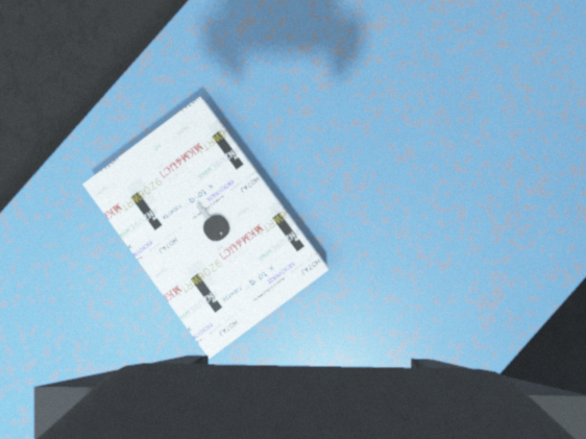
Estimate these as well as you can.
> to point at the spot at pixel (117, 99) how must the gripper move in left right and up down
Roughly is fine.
9 inches left and 7 inches up.
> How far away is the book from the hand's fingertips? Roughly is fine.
Approx. 11 inches.
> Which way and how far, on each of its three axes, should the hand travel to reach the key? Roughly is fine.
4 inches left, 1 inch up and 9 inches forward.
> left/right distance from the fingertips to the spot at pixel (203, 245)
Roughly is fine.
4 inches left.
